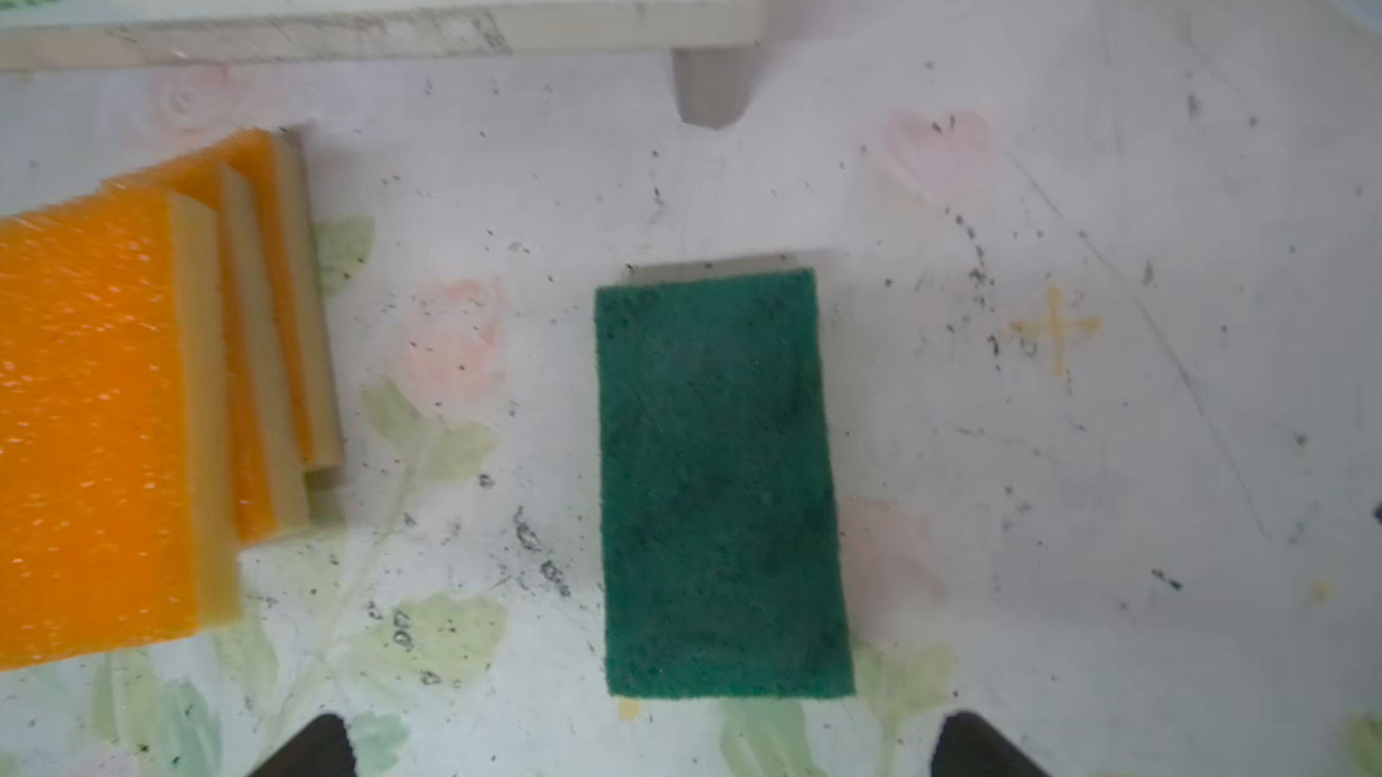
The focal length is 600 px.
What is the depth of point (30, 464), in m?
0.159
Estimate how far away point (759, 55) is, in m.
0.212
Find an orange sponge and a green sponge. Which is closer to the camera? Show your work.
Orange sponge: at (86, 543), depth ~ 15.3 cm
Green sponge: at (716, 472), depth ~ 17.8 cm
Depths: 15.3 < 17.8
Answer: orange sponge
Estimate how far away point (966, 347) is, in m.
0.191
